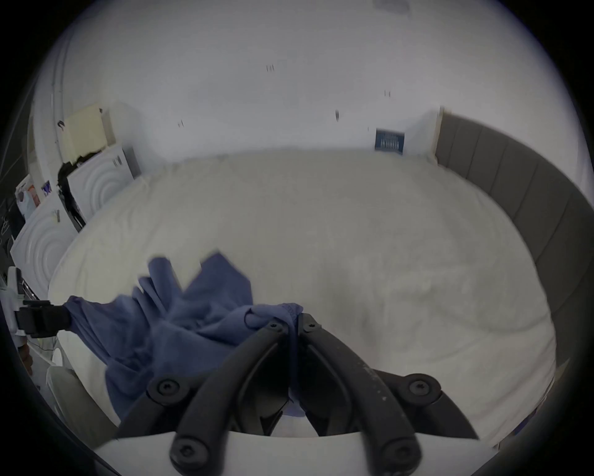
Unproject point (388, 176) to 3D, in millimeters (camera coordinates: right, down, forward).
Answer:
(314, -213, 530)

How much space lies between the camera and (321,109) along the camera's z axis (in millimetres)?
762

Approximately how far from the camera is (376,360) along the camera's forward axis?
0.559ft

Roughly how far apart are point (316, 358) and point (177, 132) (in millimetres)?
1373

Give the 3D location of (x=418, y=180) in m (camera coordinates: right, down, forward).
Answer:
(0.429, -0.206, 0.507)

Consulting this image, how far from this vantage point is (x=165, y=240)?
0.350 metres

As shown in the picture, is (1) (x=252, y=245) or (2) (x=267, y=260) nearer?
(2) (x=267, y=260)

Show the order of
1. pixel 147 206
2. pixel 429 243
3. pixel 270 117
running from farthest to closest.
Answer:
pixel 270 117, pixel 147 206, pixel 429 243

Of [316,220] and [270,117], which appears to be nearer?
[316,220]

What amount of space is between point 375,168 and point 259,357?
691mm

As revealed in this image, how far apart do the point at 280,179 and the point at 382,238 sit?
0.363 m

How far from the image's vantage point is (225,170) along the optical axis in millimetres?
664

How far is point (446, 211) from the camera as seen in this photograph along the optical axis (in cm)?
36.3

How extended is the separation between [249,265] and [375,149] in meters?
0.953

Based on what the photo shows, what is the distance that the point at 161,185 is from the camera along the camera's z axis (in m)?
0.645

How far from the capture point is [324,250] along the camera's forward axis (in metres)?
0.305

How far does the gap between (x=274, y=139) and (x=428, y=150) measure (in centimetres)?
92.6

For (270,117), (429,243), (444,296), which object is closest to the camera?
(444,296)

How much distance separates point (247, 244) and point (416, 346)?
1.075ft

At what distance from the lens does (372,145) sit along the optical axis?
850 mm

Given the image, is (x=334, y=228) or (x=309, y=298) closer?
(x=309, y=298)

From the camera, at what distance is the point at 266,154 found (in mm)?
799

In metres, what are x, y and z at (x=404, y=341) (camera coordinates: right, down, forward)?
(0.144, 0.138, 0.180)
